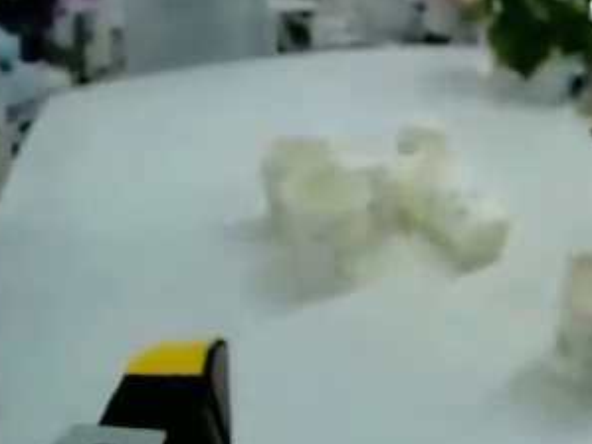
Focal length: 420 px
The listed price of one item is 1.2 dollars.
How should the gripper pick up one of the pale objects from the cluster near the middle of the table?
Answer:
Approach slowly and grasp one object gently so that the adjacent ones are not disturbed.
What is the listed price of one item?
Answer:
The listed price of one item is 1.2 dollars.
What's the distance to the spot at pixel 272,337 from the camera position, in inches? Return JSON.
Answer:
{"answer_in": 12.4}
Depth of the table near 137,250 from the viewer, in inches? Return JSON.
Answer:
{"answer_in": 16.3}
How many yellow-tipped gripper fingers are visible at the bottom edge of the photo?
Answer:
One
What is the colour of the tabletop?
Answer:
White
